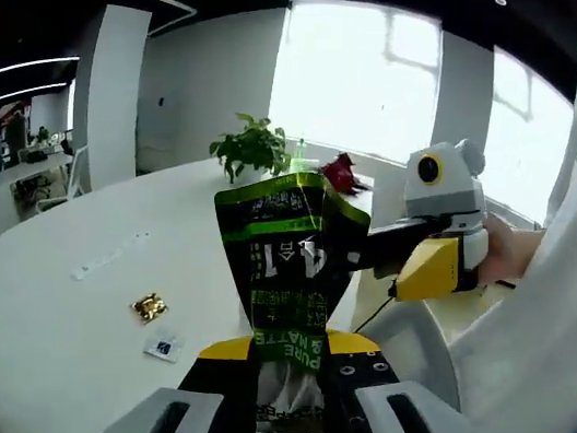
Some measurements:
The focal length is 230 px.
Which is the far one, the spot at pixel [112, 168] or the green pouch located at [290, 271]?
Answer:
Farther: the spot at pixel [112, 168]
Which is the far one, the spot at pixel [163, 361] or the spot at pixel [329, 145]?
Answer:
Farther: the spot at pixel [329, 145]
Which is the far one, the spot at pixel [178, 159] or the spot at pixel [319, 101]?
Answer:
Farther: the spot at pixel [178, 159]
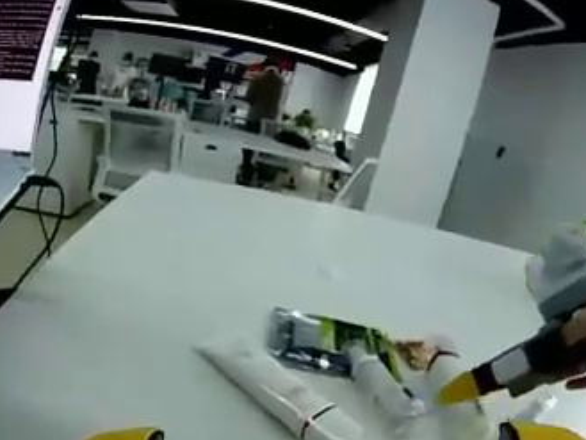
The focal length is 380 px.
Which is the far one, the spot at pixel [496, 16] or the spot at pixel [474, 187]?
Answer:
Farther: the spot at pixel [474, 187]
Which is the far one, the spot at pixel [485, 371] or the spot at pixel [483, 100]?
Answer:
Farther: the spot at pixel [483, 100]
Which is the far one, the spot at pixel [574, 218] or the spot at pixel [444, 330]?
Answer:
Farther: the spot at pixel [574, 218]
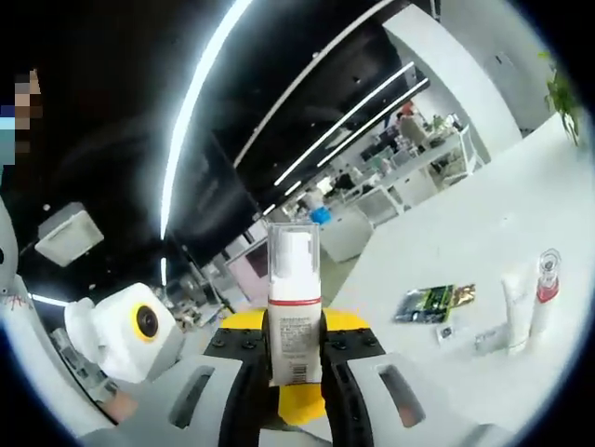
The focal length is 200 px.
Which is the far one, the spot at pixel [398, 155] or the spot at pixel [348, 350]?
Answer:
Farther: the spot at pixel [398, 155]
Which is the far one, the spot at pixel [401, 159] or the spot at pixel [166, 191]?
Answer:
Farther: the spot at pixel [401, 159]
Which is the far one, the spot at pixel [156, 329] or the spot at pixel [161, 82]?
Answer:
Farther: the spot at pixel [161, 82]
